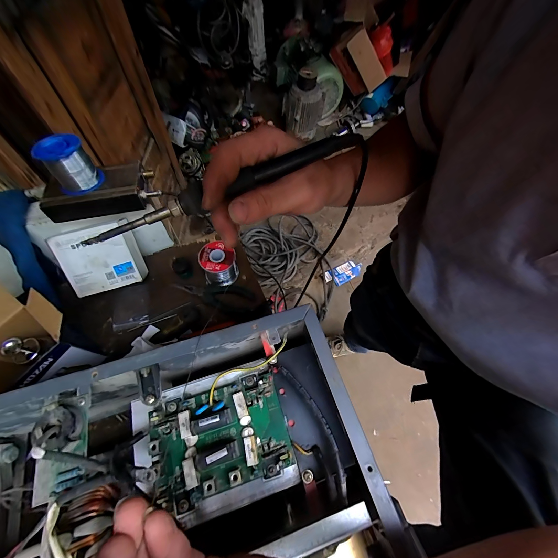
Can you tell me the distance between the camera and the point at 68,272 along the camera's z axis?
39.6cm

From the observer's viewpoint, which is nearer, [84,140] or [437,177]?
[437,177]

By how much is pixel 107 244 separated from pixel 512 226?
485 mm

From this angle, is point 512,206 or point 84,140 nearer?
point 512,206

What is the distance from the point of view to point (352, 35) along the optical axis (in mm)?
1014

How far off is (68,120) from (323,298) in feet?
3.49

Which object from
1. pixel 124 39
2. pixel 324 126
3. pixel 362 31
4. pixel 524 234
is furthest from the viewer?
pixel 324 126

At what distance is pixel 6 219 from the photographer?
370 mm

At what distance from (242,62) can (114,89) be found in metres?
0.63

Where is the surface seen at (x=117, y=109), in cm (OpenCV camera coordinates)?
(-36.8, -38.4, 59.2)

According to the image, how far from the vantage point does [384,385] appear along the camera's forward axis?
110.5 cm

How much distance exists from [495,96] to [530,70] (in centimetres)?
2.4

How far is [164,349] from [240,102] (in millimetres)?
1131

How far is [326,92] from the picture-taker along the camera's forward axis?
116.5cm

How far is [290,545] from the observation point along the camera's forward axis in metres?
0.18

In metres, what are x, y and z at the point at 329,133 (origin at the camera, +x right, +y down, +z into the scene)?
(0.263, -0.756, 1.353)

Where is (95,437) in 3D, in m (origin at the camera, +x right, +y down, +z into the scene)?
(-0.252, 0.217, 0.358)

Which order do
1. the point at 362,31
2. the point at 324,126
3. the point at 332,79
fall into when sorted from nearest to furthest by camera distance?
the point at 362,31 → the point at 332,79 → the point at 324,126

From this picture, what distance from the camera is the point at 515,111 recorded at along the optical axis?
182 millimetres

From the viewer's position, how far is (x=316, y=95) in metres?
1.11

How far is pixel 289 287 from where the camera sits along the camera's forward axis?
1.24 m

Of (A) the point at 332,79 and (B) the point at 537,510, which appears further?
(A) the point at 332,79

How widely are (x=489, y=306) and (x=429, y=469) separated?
1080 millimetres
